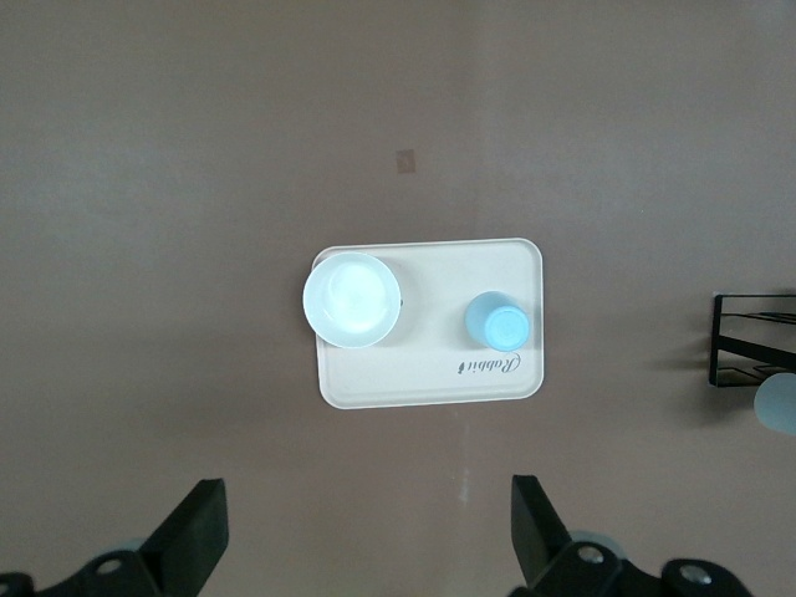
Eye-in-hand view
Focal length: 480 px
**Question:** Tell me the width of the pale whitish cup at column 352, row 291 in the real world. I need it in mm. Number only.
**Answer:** 120

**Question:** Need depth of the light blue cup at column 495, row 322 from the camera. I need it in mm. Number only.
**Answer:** 568

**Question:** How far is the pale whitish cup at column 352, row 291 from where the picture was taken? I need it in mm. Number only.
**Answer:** 626

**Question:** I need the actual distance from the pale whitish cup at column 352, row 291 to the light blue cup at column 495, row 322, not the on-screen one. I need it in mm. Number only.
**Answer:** 188

